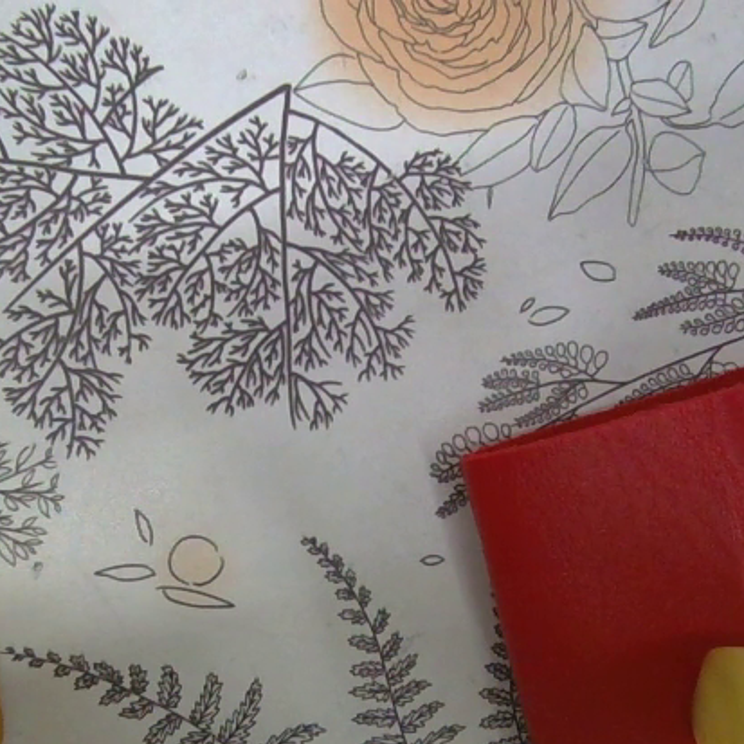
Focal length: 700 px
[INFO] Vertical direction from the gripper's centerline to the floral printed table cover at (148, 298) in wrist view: Up.
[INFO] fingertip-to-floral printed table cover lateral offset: 3cm left.
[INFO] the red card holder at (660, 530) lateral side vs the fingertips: Right.
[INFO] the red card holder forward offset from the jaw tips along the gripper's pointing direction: 1cm.
